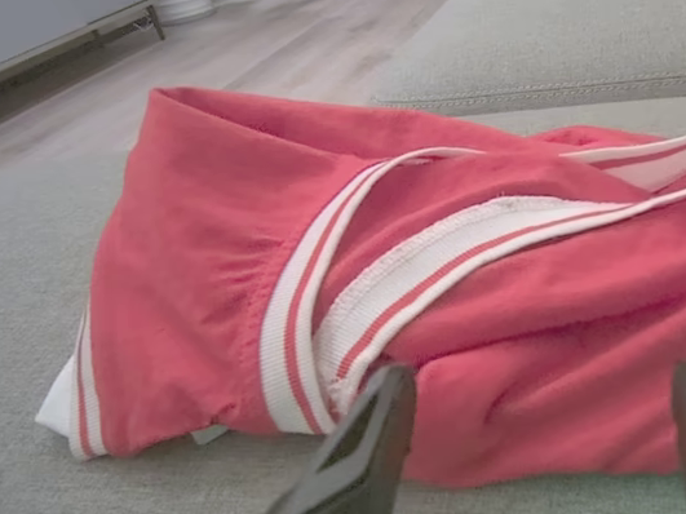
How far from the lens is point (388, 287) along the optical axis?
175 mm

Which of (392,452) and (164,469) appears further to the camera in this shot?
(164,469)

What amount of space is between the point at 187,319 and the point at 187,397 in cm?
2.2

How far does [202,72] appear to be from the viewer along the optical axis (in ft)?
8.022

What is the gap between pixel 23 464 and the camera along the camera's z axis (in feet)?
0.740

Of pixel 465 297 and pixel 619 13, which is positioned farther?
pixel 619 13

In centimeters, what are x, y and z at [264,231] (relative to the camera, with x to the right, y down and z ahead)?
(-2.2, -0.7, 20.5)

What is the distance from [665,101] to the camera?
0.344 meters

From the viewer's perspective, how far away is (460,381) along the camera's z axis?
15.2 centimetres

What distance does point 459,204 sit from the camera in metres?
0.186

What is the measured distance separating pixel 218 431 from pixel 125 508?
31mm

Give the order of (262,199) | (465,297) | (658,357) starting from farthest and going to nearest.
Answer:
(262,199), (465,297), (658,357)

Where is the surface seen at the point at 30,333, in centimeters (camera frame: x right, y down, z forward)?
(-11.9, 3.2, 29.1)

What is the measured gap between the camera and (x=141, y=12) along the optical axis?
121.44 inches

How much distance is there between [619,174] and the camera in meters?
0.189

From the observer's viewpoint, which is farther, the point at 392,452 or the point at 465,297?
the point at 465,297

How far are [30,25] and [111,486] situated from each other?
2.682 meters

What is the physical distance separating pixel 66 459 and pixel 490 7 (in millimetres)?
639

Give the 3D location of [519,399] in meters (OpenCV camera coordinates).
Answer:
(0.042, 0.035, 0.150)

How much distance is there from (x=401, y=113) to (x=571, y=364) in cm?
12.5

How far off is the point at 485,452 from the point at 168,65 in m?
2.690

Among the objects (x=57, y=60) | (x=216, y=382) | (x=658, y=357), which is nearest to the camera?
(x=658, y=357)

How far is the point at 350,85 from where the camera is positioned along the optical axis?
76.05 inches
